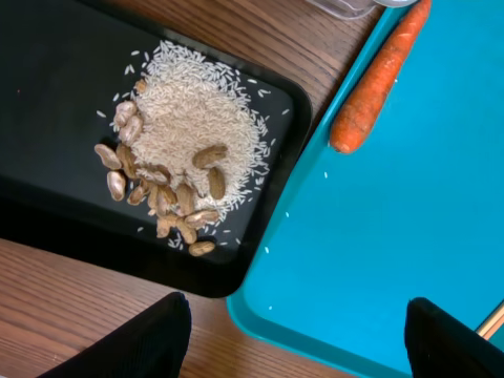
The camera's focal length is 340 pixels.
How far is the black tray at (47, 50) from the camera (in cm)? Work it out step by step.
Physical size ≈ 18.6 cm
Opposite edges: (80, 259), (148, 22)
Size in the image = sqrt((148 - 80)^2 + (259 - 22)^2) = 247 px
Depth = focal length * physical size / size in the image = 340 * 18.6 / 247 = 25.6 cm
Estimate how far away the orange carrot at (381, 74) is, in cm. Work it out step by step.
Physical size ≈ 2.1 cm
Opposite edges: (368, 68), (393, 80)
Size in the image = sqrt((393 - 368)^2 + (80 - 68)^2) = 28 px
Depth = focal length * physical size / size in the image = 340 * 2.1 / 28 = 25.5 cm
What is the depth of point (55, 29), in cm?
24.1
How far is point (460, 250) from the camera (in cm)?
33.1
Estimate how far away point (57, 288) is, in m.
0.311
